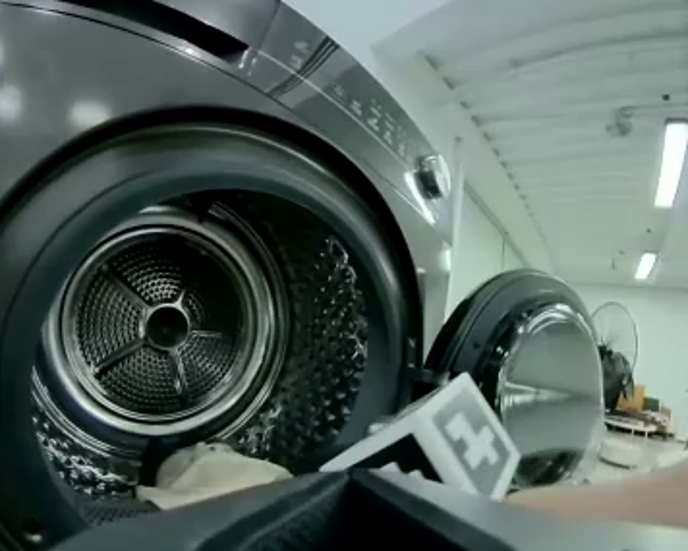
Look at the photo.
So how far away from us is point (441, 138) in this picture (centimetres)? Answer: 225.8
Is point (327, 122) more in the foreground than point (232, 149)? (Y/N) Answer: N.
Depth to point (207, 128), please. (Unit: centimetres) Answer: 19.9
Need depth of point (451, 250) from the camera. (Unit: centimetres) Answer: 46.1
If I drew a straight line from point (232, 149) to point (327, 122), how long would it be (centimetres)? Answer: 9.0
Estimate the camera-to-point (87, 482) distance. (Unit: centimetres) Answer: 31.2
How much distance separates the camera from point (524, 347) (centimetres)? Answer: 36.6
